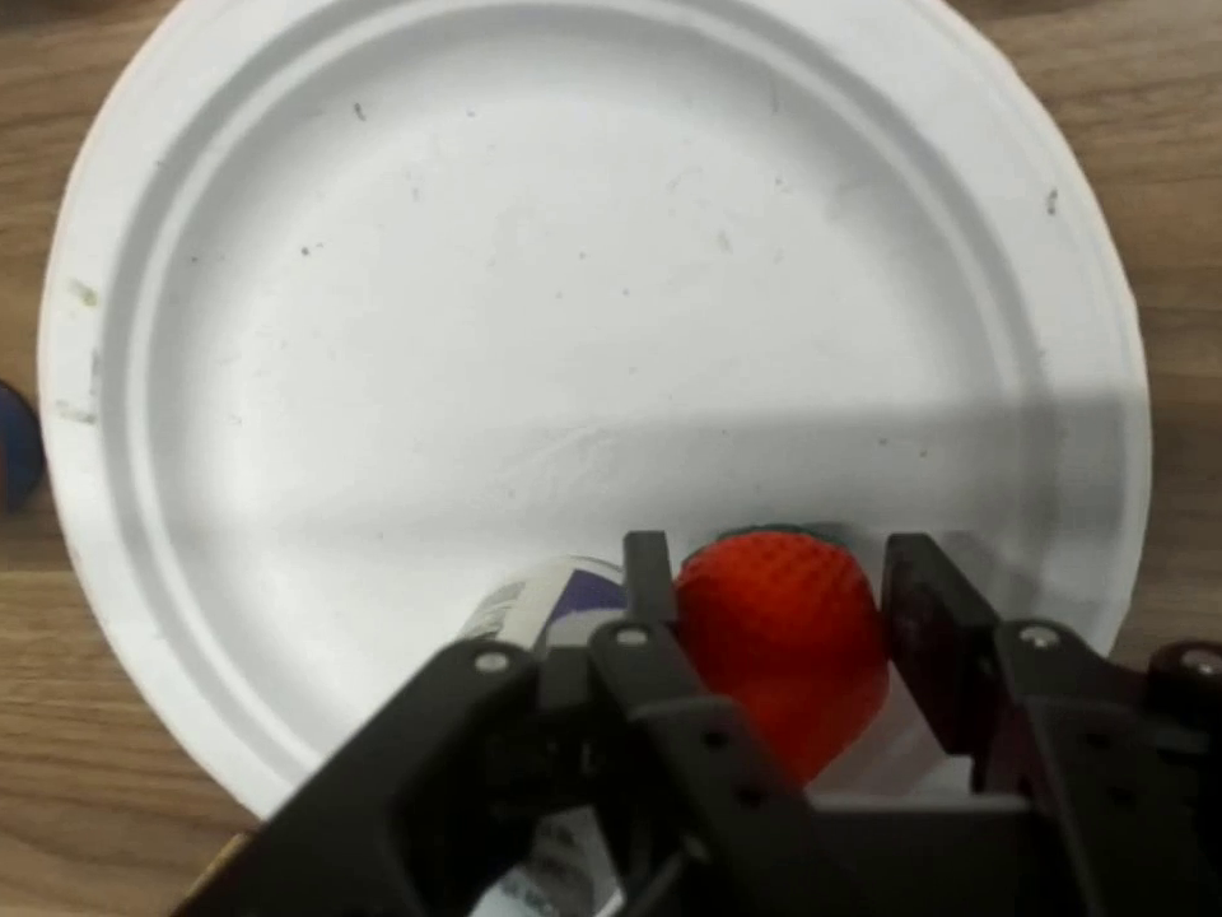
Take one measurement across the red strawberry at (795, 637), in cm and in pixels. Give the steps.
Actual size ≈ 4.1 cm
Edge pixels: (712, 542), (869, 723)
Apparent size = √((869 - 712)² + (723 - 542)²) = 240 px
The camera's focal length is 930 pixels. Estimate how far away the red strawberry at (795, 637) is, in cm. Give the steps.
Depth = focal length × actual size / apparent size = 930 × 4.1 / 240 = 15.9 cm
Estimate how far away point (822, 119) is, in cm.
16.1
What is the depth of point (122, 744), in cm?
24.5
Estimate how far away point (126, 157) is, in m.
0.177
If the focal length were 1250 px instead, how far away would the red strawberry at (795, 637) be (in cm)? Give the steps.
Depth = focal length × actual size / apparent size = 1250 × 4.1 / 240 = 21.4 cm
